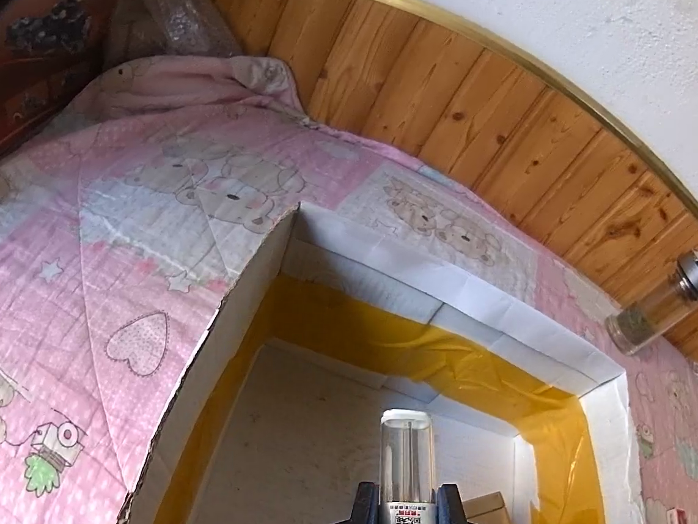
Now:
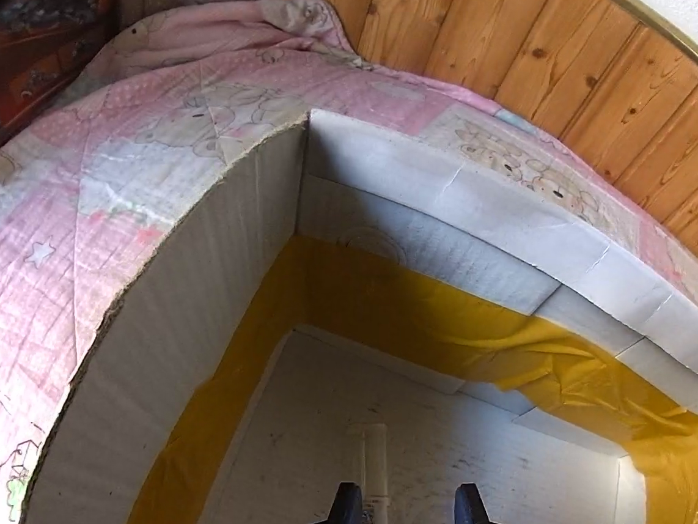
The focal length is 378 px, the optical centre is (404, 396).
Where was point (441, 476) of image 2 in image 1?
[375, 445]
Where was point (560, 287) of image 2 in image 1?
[443, 304]
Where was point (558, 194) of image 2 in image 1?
[465, 238]
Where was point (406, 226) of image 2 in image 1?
[350, 270]
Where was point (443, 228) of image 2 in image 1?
[372, 272]
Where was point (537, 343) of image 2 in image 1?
[434, 343]
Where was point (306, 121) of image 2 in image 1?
[298, 208]
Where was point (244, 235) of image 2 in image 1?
[263, 272]
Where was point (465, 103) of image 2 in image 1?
[393, 160]
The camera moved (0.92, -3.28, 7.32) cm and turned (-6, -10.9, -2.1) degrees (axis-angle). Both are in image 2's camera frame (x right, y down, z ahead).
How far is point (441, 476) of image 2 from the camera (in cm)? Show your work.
Same point in image 1: (375, 445)
Lens distortion: small
Without the rotation = (375, 445) rotated by (6, 10.9, 2.1) degrees = (446, 405)
Disparity in y = 405 - 476 = -71 px
Pixels from centre = 405 - 396 = 9 px
Depth = (focal length * move down - pixels from centre * move ahead) / disparity = (378 * (-3.28) - 9 * 7.32) / (-71) = (-1239.84 - 65.88) / (-71) = -1305.72 / (-71) = 18.4 cm
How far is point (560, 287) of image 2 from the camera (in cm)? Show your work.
Same point in image 1: (443, 304)
Lens distortion: too large to triangulate
Estimated depth ≈ 10.9 cm
